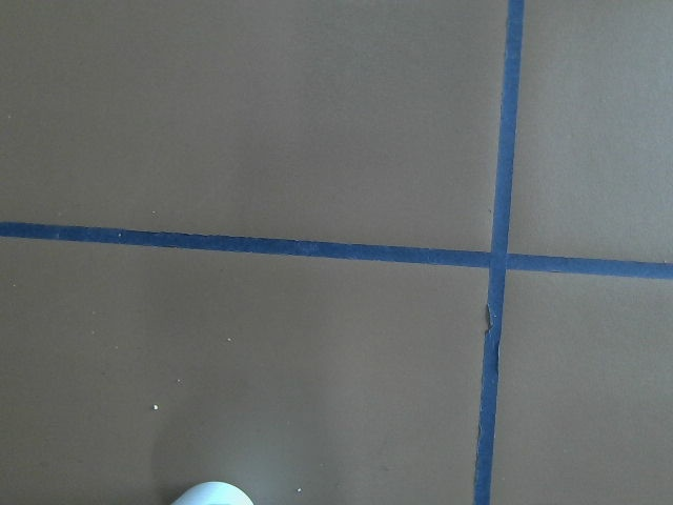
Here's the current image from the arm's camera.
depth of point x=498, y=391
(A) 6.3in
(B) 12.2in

B

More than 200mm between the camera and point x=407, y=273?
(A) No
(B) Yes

B

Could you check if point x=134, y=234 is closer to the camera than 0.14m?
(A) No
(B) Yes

A

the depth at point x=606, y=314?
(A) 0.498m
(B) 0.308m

B

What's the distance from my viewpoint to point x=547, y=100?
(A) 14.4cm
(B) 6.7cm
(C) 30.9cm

C

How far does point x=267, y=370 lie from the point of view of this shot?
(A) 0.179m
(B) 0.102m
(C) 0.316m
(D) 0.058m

C

